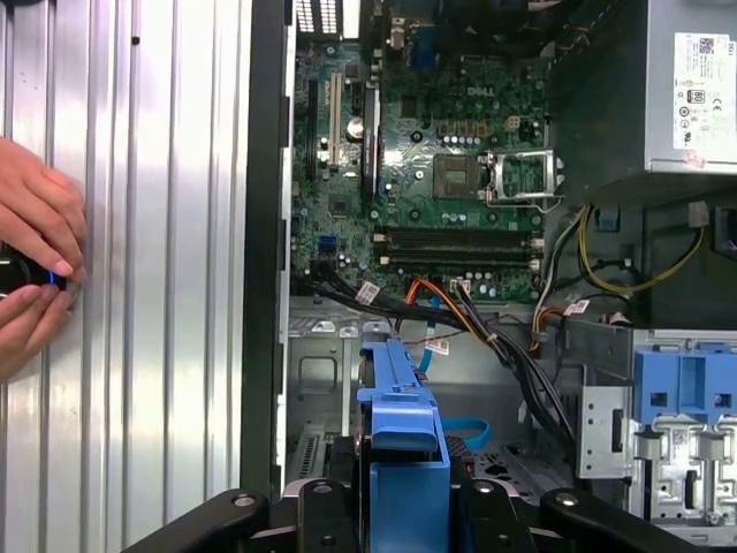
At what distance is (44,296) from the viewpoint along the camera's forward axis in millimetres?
402

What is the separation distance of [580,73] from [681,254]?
182mm

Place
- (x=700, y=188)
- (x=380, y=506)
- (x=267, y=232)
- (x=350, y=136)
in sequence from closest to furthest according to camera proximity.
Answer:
(x=380, y=506) → (x=267, y=232) → (x=700, y=188) → (x=350, y=136)

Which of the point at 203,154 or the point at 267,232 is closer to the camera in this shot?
the point at 267,232

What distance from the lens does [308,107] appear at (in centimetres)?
43.0

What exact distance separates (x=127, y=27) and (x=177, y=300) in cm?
27.5

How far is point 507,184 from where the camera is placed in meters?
0.441

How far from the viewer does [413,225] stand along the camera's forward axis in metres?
0.438

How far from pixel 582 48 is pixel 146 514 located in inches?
23.19

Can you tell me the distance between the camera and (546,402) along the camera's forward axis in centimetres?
38.2

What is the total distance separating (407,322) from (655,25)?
27.6 cm

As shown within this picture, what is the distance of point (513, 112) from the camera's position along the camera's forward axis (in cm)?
44.1

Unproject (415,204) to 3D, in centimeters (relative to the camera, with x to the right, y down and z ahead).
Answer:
(4.7, -7.5, 43.8)

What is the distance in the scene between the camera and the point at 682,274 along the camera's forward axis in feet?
1.271

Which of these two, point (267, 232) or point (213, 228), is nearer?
point (267, 232)

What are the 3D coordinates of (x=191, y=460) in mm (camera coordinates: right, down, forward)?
(-172, 174, 446)

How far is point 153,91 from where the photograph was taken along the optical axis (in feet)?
1.467

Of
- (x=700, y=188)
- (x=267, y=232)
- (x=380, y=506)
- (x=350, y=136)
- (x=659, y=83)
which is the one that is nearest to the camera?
(x=380, y=506)

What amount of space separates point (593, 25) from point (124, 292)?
1.585ft

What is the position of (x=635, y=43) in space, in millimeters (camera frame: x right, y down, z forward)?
(187, -167, 314)

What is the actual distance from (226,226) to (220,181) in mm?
45

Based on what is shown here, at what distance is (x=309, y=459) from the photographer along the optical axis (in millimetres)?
377

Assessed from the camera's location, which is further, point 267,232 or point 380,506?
point 267,232
